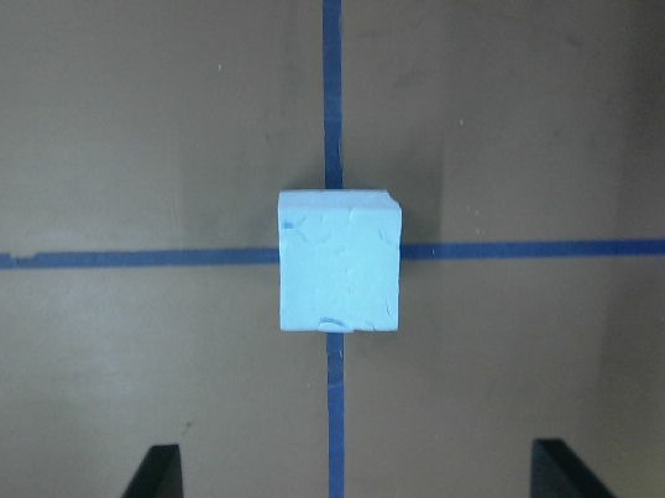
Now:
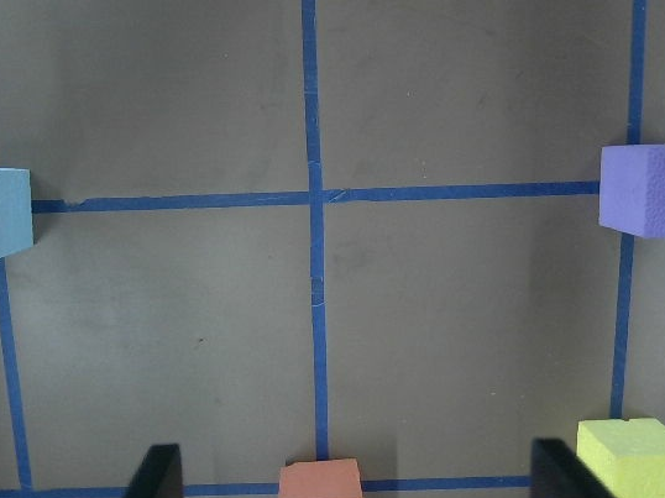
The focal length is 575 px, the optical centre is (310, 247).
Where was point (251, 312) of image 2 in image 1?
[252, 391]
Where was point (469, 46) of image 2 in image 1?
[545, 61]
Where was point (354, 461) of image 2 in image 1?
out of view
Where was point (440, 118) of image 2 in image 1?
[502, 155]
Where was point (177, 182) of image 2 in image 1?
[156, 233]
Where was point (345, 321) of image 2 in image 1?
[369, 404]
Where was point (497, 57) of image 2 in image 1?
[582, 76]
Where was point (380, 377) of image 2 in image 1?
[409, 468]
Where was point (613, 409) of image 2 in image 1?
out of view
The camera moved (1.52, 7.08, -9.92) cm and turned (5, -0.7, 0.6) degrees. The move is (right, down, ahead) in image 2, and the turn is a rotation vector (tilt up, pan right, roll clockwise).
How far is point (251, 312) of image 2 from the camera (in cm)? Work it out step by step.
In image 1: (252, 391)
Lens distortion: small
With the camera's turn undone = (252, 391) rotated by (-5, 0.7, -0.6) degrees = (259, 446)
Shift in y = 446 - 312 = 134 px
Pixels from centre = 446 - 247 = 199 px
Depth = (focal length * move down - pixels from centre * move ahead) / shift = (575 * 7.08 - 199 * (-9.92)) / 134 = (4071 - (-1974.08)) / 134 = 6045.08 / 134 = 45.1 cm
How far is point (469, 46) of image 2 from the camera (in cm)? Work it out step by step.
In image 1: (545, 61)
Lens distortion: small
With the camera's turn undone = (545, 61) rotated by (-5, 0.7, -0.6) degrees = (546, 112)
Shift in x = 546 - 469 = 77 px
Pixels from centre = 546 - 310 = 236 px
Depth = (focal length * move right - pixels from centre * move ahead) / shift = (575 * 1.52 - 236 * (-9.92)) / 77 = (874 - (-2341.12)) / 77 = 3215.12 / 77 = 41.8 cm
